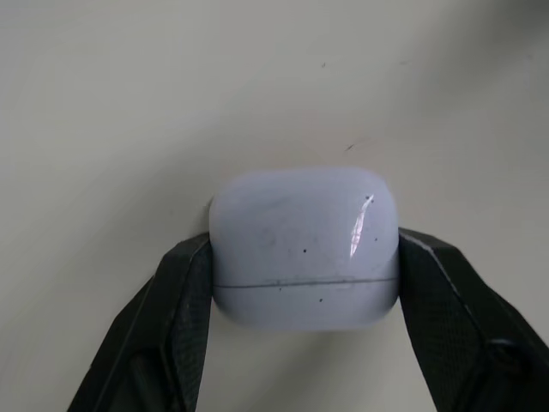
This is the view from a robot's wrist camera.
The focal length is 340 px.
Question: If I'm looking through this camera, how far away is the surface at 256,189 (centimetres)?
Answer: 8.6

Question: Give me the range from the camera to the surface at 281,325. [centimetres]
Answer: 8.1

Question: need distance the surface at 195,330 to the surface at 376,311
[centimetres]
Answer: 4.3

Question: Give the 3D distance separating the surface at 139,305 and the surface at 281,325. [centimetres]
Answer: 3.4

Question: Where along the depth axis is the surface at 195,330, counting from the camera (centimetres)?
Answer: 7.2

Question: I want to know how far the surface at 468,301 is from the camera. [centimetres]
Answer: 6.3

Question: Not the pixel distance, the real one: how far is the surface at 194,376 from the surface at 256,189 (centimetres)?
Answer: 4.5

